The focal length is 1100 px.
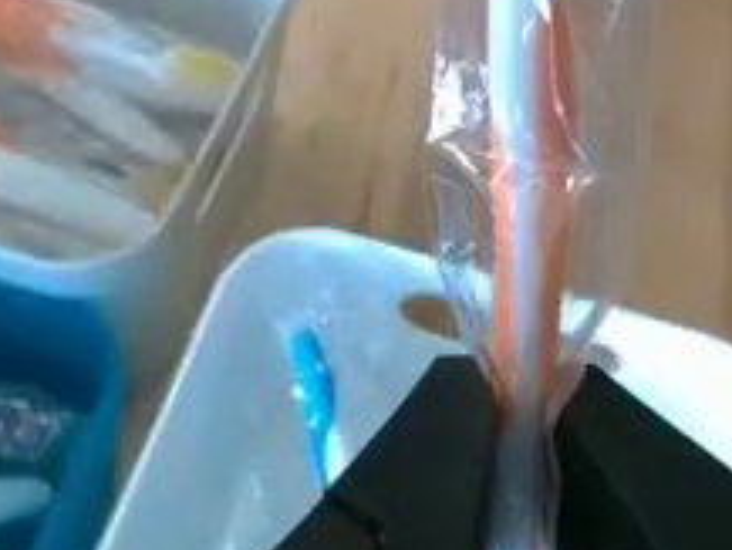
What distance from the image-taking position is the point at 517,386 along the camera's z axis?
93mm

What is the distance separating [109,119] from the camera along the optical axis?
331 mm

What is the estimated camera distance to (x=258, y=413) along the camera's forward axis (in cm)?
29.4

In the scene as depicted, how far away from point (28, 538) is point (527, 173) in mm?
231

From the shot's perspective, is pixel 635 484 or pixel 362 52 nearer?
pixel 635 484

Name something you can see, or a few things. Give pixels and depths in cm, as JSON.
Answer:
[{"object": "blue toothbrush", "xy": [315, 399], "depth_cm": 25.3}, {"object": "wrapped toothbrush", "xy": [531, 32], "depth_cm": 8.4}]

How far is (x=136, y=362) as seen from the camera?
28.7 cm

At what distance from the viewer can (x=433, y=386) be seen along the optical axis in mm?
99

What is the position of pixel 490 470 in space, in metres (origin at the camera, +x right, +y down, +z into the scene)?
(0.010, 0.015, 0.083)

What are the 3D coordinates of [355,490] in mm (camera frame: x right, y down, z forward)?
(-1, 15, 78)

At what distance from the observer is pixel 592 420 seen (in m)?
0.089

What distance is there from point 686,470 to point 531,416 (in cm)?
1.8

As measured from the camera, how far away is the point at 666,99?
413 mm

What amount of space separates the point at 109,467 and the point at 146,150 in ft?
0.356

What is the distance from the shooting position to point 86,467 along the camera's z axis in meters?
0.250

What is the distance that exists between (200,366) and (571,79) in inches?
7.04
